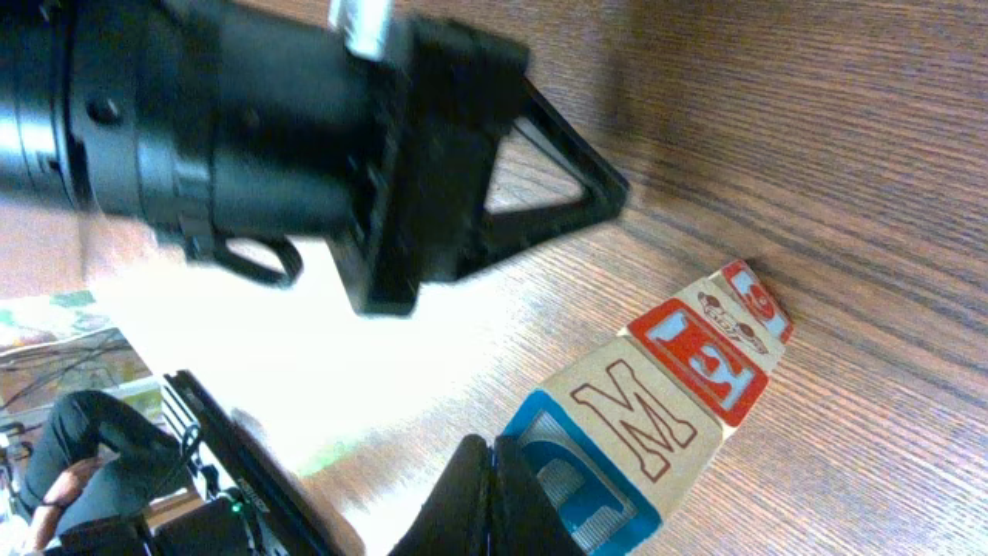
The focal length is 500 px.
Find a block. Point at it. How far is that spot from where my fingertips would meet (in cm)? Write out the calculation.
Where the fingertips would meet: pixel (488, 460), depth: about 9.5 cm
Block: pixel (619, 437), depth: about 9.7 cm
Ahead = object depth - fingertip depth = 9.7 - 9.5 = 0.2 cm
Right of the fingertips: about 2.5 cm
Down from the fingertips: about -0.3 cm
Straight-line distance = sqrt(ahead^2 + right^2 + down^2) = sqrt(0.2^2 + 2.5^2 + (-0.3)^2) = 2.5 cm
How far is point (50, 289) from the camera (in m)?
0.764
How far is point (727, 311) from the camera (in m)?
0.149
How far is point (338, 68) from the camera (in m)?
0.120
